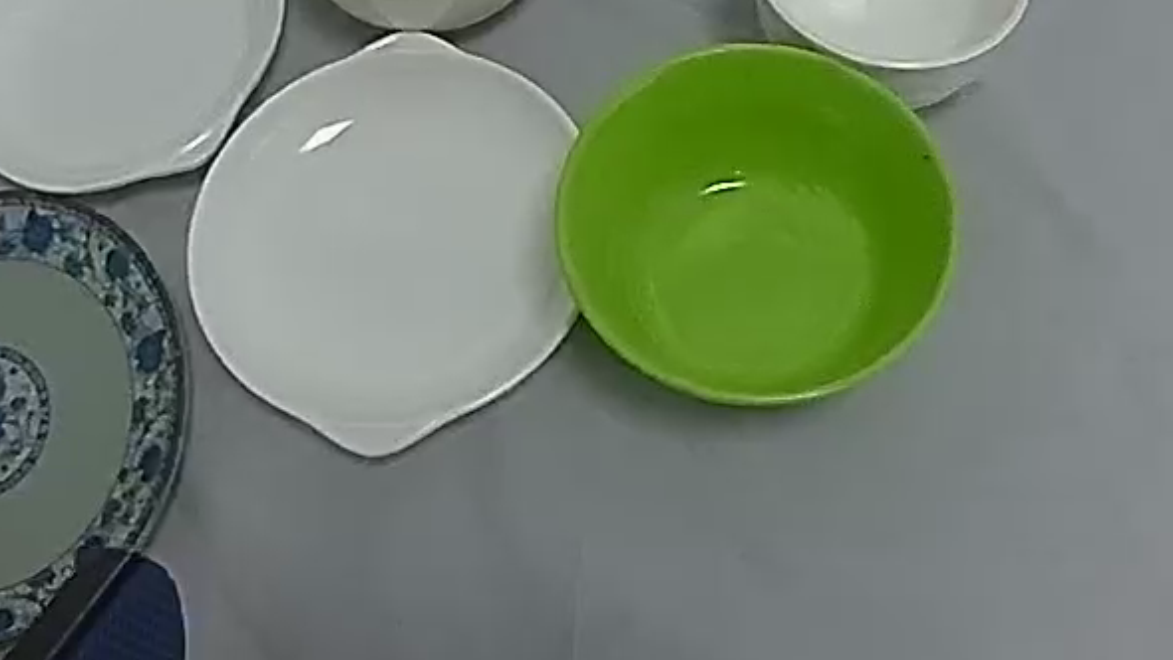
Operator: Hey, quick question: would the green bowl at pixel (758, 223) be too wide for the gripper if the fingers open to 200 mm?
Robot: No.
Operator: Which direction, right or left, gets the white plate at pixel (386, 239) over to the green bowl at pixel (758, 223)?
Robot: Right.
